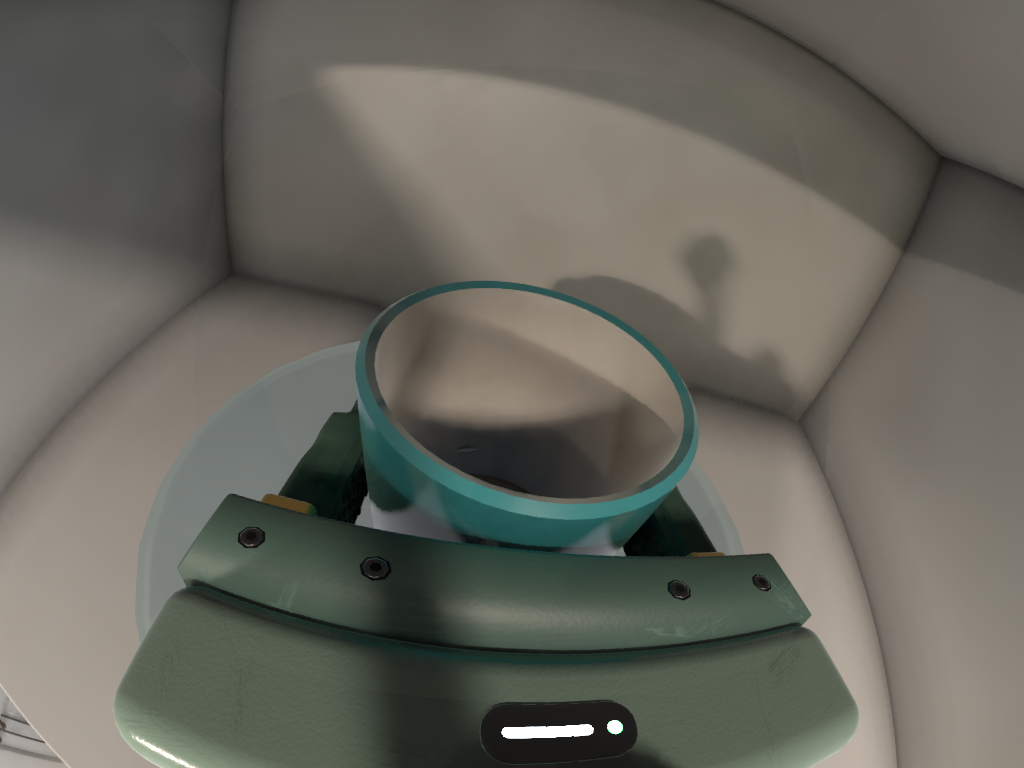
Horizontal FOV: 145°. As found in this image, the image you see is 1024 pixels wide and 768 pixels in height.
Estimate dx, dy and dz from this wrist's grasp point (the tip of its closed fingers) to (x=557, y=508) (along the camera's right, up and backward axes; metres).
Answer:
(0.012, -0.005, 0.091)

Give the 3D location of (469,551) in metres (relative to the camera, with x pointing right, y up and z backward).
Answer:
(-0.007, -0.027, -0.061)

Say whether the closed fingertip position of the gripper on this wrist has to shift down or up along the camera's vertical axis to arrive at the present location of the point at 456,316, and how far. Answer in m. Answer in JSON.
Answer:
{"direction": "up", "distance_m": 0.034}

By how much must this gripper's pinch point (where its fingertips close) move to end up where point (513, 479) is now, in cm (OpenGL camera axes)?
(0.6, -2.6, -1.7)

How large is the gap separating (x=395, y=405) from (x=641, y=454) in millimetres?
71

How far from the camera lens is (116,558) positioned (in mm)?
102

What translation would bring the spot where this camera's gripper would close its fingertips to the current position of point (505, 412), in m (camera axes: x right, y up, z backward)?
(0.003, 0.004, 0.004)

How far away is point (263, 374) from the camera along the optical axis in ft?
0.682

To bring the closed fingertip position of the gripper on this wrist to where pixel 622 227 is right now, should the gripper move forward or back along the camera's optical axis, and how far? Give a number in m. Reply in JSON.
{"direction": "forward", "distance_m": 0.075}

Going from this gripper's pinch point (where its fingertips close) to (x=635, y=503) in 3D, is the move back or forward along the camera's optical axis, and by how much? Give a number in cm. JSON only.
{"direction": "back", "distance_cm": 8.7}

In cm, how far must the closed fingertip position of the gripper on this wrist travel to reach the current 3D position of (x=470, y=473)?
3.2

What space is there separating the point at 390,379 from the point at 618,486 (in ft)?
0.241

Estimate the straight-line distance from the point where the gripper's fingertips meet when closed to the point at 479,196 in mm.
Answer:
150

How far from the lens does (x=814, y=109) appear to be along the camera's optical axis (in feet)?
0.500

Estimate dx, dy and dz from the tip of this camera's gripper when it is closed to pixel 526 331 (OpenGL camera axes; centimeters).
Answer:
(1.0, 3.1, 2.5)

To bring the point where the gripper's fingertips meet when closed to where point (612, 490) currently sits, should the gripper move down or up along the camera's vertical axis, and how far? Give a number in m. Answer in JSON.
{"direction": "down", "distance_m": 0.019}

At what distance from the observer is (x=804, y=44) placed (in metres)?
0.127

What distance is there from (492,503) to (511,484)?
0.113 meters

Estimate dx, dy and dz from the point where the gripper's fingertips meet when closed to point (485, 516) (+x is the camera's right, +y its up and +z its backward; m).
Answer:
(0.001, -0.007, 0.090)

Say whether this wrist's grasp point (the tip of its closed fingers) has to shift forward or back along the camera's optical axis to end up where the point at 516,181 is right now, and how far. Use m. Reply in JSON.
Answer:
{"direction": "forward", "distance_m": 0.067}
